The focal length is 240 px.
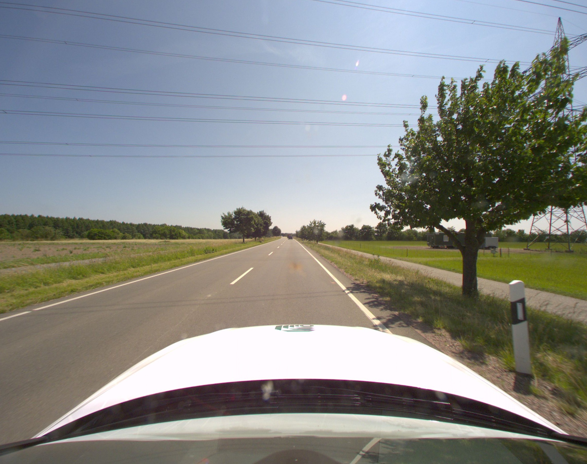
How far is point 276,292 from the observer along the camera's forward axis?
21.1ft

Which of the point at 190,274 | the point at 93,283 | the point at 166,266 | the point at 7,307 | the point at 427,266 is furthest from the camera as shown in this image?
the point at 427,266

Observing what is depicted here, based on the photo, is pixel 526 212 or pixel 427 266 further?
pixel 427 266

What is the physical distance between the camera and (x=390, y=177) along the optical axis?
864cm

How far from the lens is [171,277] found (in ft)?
30.0

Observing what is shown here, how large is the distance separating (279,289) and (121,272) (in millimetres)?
8218

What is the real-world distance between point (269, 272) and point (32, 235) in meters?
111

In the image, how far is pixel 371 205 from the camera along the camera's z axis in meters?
8.78

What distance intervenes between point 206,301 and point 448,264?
68.9 feet

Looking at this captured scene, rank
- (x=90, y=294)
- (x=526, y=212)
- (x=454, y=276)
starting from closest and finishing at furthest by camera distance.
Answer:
(x=90, y=294), (x=526, y=212), (x=454, y=276)

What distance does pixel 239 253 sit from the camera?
21881 mm

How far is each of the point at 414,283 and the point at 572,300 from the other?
6.65m

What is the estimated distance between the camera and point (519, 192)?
5661mm

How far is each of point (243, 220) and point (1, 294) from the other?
36680 millimetres

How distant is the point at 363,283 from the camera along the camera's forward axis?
25.1ft

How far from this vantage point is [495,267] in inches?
706

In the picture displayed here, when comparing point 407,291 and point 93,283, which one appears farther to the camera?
point 93,283

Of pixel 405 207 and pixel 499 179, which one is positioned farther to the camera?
pixel 405 207

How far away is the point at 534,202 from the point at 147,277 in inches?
473

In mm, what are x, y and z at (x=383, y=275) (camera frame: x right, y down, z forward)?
(3389, 1635, 8974)

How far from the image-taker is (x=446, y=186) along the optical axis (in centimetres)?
608

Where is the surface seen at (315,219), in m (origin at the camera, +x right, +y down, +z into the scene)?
(4.91, -2.67, 54.37)

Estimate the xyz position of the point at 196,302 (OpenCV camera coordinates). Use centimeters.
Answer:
(-229, 165, 559)
